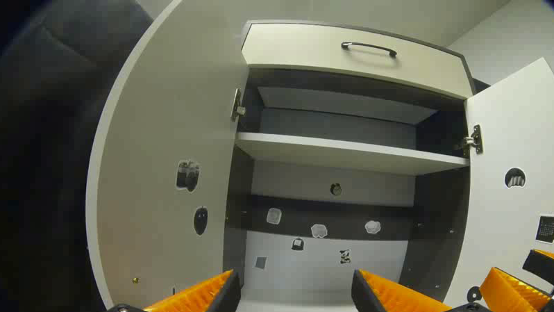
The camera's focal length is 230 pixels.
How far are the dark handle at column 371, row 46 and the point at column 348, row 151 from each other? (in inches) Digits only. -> 7.0
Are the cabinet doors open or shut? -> Open
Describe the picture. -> A wide-angle view looks into a pale cabinet with a shelf and a drawer above, with small patches stuck on its surfaces and orange-and-black gripper fingers at the bottom edge.
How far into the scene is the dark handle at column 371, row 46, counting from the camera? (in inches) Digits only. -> 10.2
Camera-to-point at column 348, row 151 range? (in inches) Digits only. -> 10.8
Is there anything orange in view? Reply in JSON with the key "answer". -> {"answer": "yes"}
